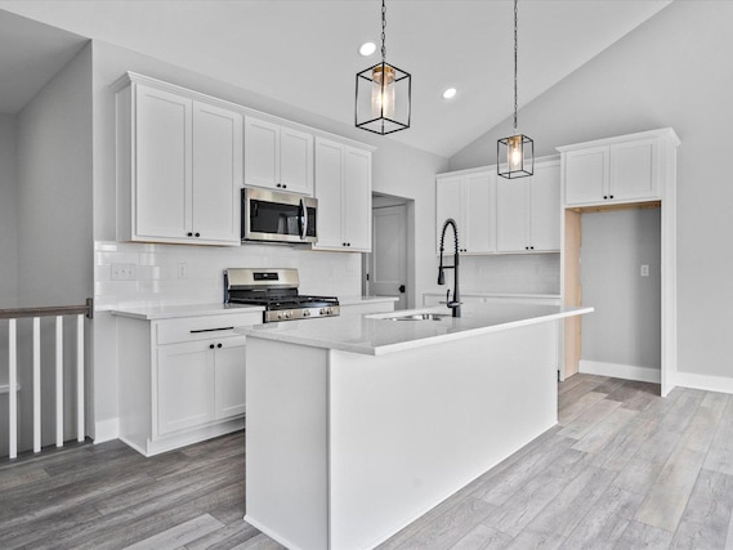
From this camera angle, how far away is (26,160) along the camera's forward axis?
4681 millimetres

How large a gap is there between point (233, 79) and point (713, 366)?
5.02 meters

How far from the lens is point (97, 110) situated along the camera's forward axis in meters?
3.34

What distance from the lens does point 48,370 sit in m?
4.08

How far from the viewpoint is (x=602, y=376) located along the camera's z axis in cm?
505

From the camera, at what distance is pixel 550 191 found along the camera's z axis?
5.15 m

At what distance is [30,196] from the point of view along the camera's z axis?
4.56 metres

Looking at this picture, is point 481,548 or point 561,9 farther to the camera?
point 561,9

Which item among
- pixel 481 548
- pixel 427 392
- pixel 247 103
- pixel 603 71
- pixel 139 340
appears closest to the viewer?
pixel 481 548

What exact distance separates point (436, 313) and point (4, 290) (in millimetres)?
4347

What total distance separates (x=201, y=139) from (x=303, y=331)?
84.6 inches

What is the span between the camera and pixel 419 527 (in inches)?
84.4

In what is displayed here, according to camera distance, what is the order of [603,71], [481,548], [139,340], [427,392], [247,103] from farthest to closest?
1. [603,71]
2. [247,103]
3. [139,340]
4. [427,392]
5. [481,548]

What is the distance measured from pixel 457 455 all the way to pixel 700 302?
3.44 meters

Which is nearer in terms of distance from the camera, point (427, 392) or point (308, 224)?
point (427, 392)

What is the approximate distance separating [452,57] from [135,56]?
9.01 ft

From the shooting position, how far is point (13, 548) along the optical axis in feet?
6.71

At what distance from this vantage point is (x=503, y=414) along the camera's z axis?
9.48 feet

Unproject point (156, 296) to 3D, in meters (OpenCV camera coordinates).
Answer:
(-1.52, 0.16, 3.57)

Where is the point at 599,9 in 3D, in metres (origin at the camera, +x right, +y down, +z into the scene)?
(2.16, -2.46, 4.44)

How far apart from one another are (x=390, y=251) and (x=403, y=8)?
9.73ft

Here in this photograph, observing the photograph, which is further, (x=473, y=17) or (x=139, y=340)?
(x=473, y=17)

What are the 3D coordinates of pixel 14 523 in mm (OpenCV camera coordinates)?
(-1577, 1117, 2242)
